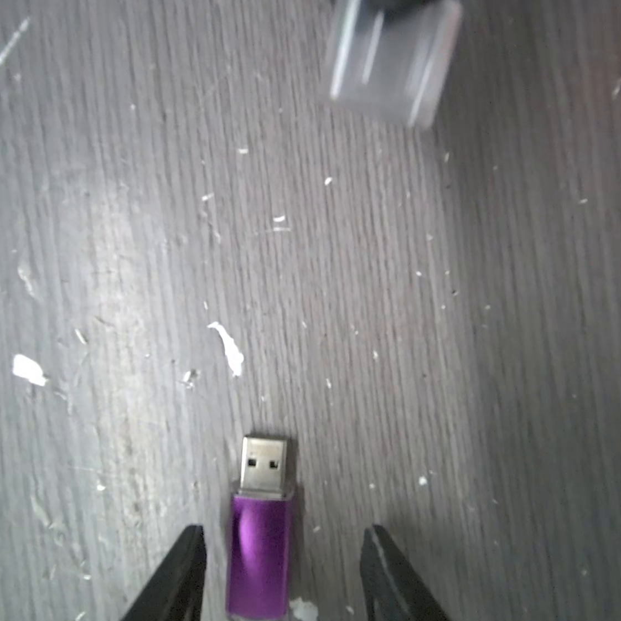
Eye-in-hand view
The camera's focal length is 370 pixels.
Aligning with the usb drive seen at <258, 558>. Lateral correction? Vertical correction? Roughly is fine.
1 cm left, 1 cm down
